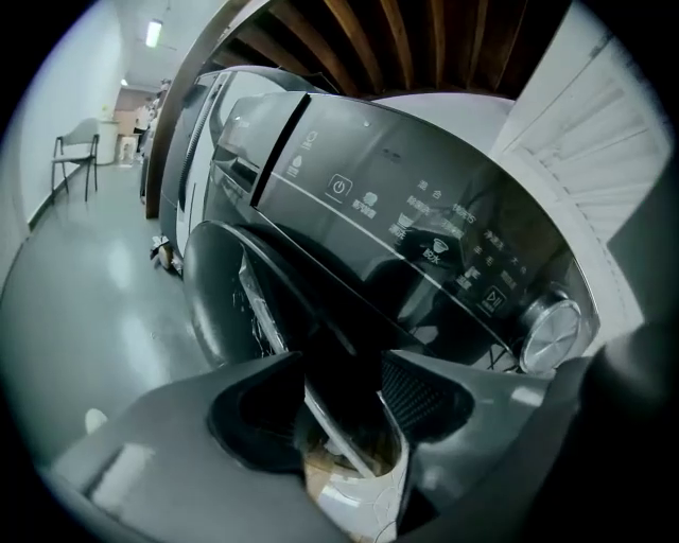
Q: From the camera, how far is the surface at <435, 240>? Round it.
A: The depth is 9 cm.
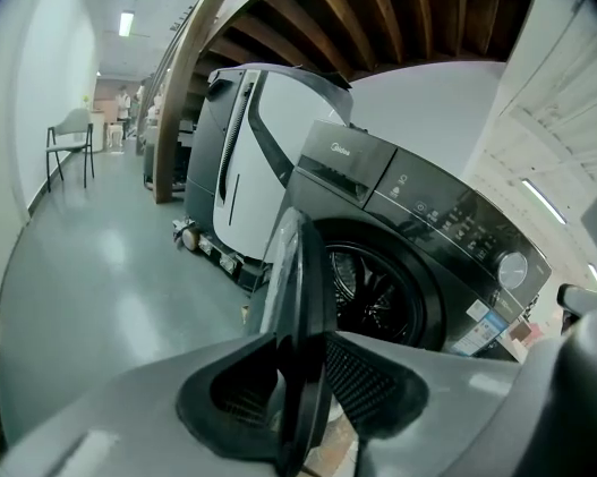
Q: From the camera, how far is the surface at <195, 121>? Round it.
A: The depth is 123 cm.
